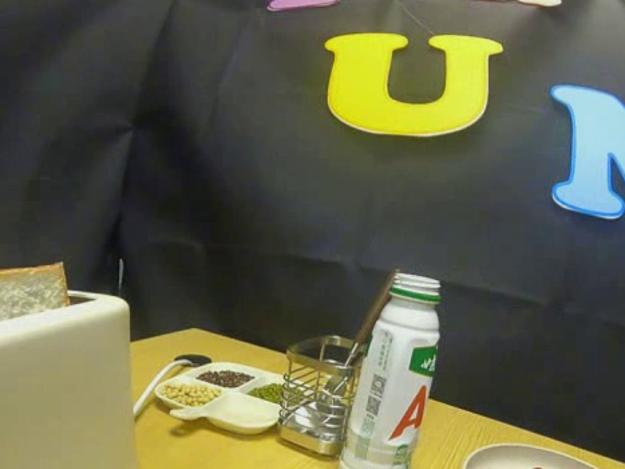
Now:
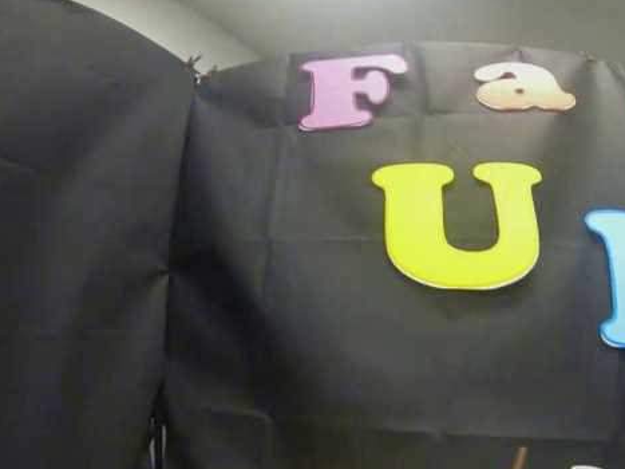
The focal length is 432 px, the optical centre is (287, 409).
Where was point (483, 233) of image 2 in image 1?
[429, 89]
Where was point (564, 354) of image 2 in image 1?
[503, 205]
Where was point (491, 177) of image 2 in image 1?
[447, 45]
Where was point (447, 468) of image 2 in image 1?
[359, 307]
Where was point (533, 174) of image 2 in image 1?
[494, 46]
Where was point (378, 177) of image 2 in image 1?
[331, 43]
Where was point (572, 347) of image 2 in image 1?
[514, 200]
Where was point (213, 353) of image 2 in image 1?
[161, 195]
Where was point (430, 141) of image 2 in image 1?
[393, 18]
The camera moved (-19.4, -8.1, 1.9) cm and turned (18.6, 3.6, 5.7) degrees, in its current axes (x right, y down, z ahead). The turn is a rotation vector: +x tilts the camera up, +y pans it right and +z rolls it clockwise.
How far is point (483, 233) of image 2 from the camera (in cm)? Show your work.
In image 1: (429, 89)
Lens distortion: too large to triangulate
Depth by eye: about 62.2 cm
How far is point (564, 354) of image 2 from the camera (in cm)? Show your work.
In image 1: (503, 205)
Lens distortion: too large to triangulate
Depth by eye: about 57.7 cm
